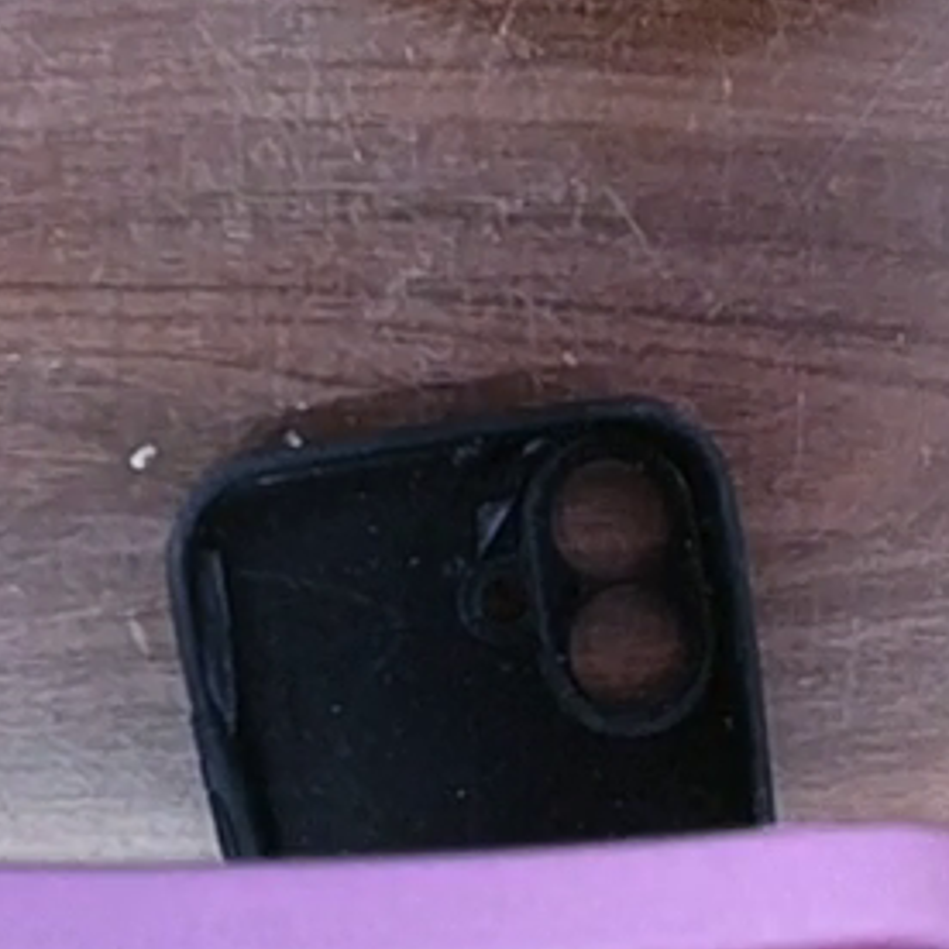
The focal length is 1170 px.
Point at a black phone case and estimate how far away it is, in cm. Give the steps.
Pixel: (383, 600)
Edges: (188, 670), (748, 604)
Size in pixels = √((748 - 188)² + (670 - 604)²) = 564 px
Real size ≈ 7.8 cm
Depth = focal length · real size / size in pixels = 1170 · 7.8 / 564 = 16.2 cm
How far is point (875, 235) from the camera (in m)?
0.16
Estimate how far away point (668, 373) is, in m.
0.16
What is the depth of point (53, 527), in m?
0.16
